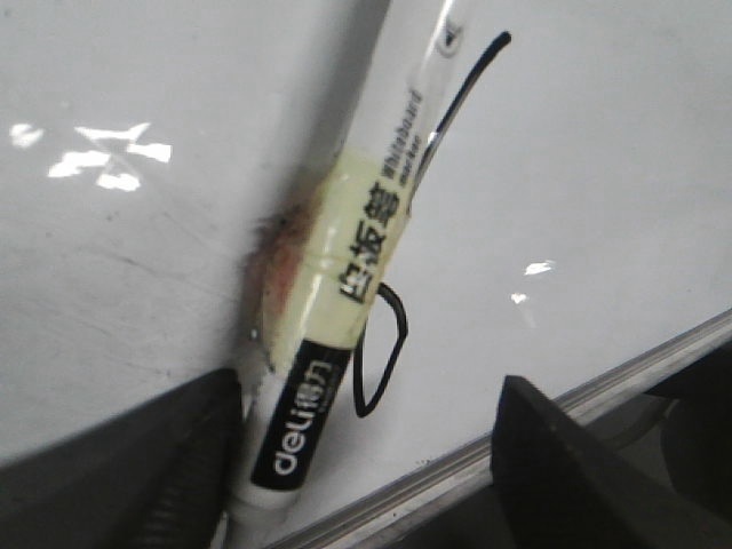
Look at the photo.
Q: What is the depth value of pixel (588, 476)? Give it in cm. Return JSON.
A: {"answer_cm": 7.8}
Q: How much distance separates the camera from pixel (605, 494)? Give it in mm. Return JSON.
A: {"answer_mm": 73}
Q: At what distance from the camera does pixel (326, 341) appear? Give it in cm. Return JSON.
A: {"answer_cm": 9.4}
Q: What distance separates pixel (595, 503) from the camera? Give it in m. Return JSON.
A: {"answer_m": 0.073}
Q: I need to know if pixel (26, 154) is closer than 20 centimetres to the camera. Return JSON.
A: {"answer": true}
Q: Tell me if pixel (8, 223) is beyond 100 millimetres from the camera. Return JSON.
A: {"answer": false}
